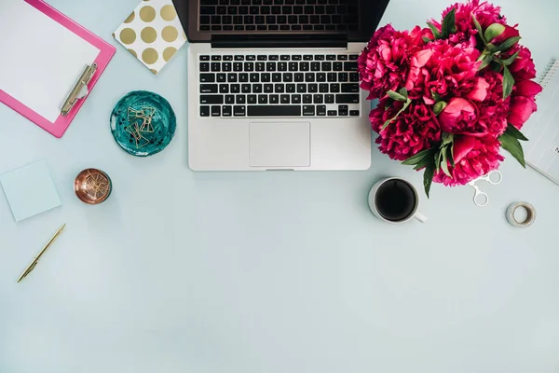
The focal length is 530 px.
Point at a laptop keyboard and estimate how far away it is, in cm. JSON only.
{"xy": [279, 86], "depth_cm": 91.5}
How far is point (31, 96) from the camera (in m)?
0.936
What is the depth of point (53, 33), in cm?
93.4
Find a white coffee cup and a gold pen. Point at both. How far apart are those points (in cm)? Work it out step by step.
White coffee cup: pixel (410, 208), depth ≈ 89.8 cm
Gold pen: pixel (40, 254), depth ≈ 93.2 cm
Gap across the image ≈ 64.6 cm
Depth gap = 93.2 - 89.8 = 3.4 cm
Straight-line distance = √(gap across the image² + depth gap²) = √(64.6² + 3.4²) = 64.7 cm
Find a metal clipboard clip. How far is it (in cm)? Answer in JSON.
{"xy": [79, 89], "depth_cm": 92.3}
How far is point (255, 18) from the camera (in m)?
0.904
